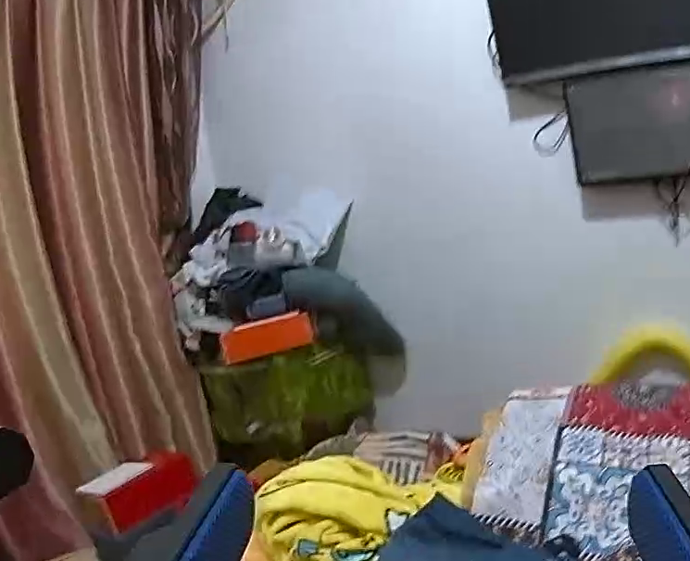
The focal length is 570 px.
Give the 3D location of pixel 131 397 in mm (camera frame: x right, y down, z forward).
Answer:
(-723, 371, 1778)

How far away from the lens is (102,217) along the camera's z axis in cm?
180.5

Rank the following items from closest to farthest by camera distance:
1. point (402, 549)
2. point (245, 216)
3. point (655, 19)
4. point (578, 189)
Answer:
1. point (402, 549)
2. point (655, 19)
3. point (578, 189)
4. point (245, 216)

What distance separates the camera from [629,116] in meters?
1.297

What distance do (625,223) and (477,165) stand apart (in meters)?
0.478

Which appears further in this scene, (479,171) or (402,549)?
(479,171)

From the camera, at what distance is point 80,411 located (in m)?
1.614

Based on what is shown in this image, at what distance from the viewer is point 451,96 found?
1672 millimetres

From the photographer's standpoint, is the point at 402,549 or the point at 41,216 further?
the point at 41,216

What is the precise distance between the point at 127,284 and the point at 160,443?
54.0 centimetres

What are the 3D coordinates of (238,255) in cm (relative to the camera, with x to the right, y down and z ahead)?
(-35.5, -8.5, 186.8)

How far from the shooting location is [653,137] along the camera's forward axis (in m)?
1.270

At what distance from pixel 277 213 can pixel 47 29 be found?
1121mm

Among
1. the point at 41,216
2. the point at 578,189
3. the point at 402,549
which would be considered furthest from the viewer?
the point at 41,216

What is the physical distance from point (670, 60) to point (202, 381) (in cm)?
173.3

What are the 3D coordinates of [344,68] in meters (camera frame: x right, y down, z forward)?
(-0.020, -0.737, 1.889)

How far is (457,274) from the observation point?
1773 millimetres

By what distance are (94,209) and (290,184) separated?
0.730 m

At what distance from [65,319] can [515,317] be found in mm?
1444

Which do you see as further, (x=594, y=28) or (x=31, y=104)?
(x=31, y=104)

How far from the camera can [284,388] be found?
166.6cm

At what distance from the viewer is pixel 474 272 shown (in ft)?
5.698

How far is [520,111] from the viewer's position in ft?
5.086
